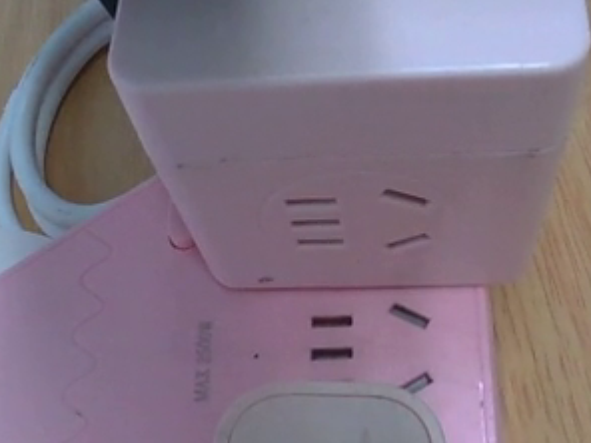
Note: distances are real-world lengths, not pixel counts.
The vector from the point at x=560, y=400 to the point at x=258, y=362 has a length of 0.064 meters.
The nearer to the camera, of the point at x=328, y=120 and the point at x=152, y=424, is the point at x=328, y=120.
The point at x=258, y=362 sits 0.140 meters from the camera.
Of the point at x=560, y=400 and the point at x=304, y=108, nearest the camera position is the point at x=304, y=108.
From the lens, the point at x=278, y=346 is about 0.141 meters away.
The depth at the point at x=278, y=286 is 0.142 meters.
